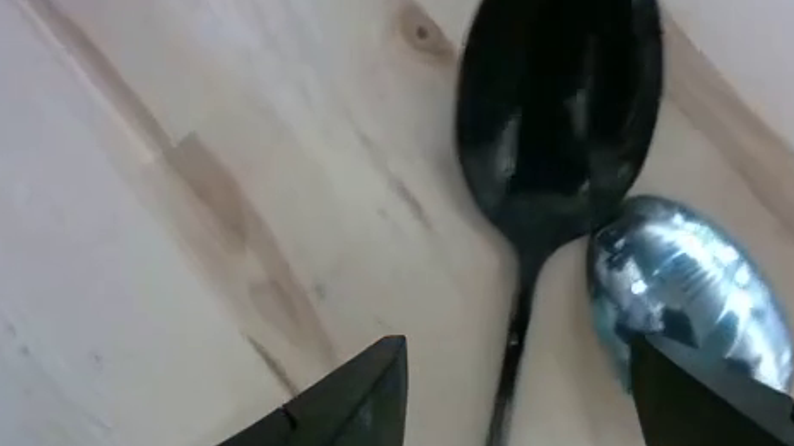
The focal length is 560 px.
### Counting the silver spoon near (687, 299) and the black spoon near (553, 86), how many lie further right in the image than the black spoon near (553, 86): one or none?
one

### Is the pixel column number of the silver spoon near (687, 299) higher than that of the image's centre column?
yes

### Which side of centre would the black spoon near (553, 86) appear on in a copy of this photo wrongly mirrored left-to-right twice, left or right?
right

